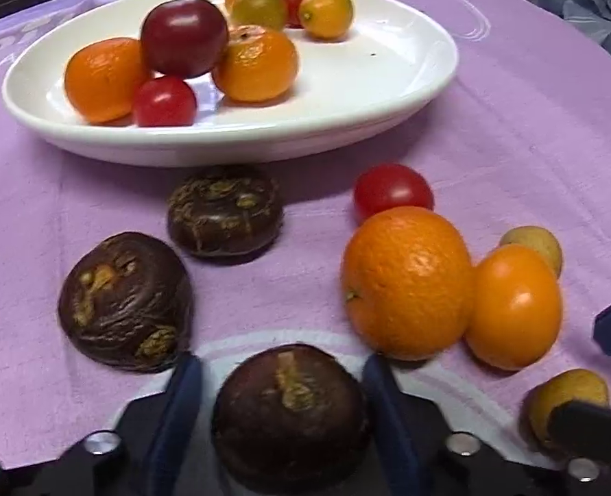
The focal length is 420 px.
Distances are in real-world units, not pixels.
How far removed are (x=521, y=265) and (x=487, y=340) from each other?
2.5cm

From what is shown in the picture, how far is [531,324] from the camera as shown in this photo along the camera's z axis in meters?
0.107

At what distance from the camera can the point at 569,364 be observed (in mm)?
127

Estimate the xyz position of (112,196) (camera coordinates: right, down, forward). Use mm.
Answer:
(-82, -22, 167)

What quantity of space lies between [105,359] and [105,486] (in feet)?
0.168

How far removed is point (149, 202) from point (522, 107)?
224 millimetres

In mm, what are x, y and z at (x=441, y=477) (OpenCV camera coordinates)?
(27, 45, 71)

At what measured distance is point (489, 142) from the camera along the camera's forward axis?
0.207m

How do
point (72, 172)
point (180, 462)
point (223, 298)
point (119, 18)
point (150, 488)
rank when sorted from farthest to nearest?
1. point (119, 18)
2. point (72, 172)
3. point (223, 298)
4. point (180, 462)
5. point (150, 488)

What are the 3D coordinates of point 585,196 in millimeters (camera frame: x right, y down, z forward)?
(148, -28, 186)

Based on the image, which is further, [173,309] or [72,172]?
[72,172]

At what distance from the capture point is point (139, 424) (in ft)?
0.273

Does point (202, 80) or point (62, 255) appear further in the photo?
point (202, 80)

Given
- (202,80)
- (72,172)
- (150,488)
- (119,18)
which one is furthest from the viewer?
(119,18)

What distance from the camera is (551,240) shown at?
13.7 centimetres

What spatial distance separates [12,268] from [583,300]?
234mm

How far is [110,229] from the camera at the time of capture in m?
0.156

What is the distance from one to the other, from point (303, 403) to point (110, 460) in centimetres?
4.8

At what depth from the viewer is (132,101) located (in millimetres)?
172

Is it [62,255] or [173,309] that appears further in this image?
[62,255]

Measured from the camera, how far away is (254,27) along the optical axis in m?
0.183

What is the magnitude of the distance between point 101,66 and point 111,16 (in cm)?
14.2

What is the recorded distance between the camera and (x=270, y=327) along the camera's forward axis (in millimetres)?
134
